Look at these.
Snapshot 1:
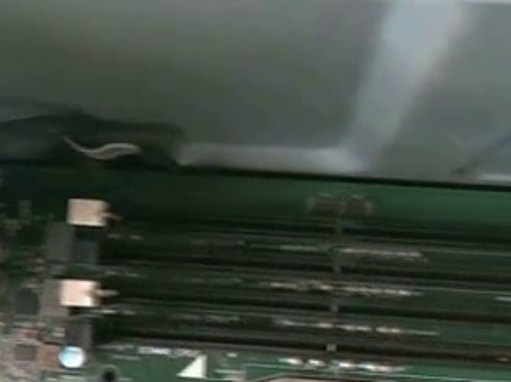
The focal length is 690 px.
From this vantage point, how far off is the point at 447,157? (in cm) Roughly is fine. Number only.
15
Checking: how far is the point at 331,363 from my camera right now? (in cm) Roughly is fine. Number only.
18
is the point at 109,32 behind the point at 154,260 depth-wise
no
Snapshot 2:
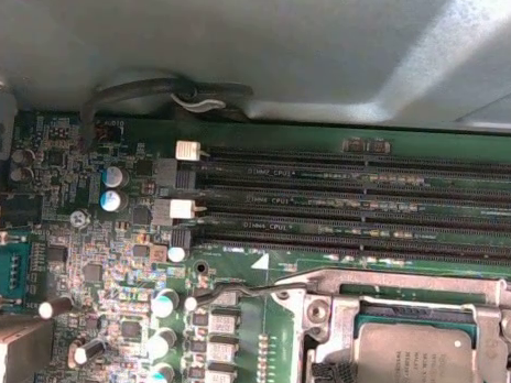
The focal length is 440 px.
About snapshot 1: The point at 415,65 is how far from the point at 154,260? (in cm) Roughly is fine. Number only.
11
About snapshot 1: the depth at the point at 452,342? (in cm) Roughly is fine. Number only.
18
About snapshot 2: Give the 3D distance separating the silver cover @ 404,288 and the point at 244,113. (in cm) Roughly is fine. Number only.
9
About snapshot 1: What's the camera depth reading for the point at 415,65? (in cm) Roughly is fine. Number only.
10
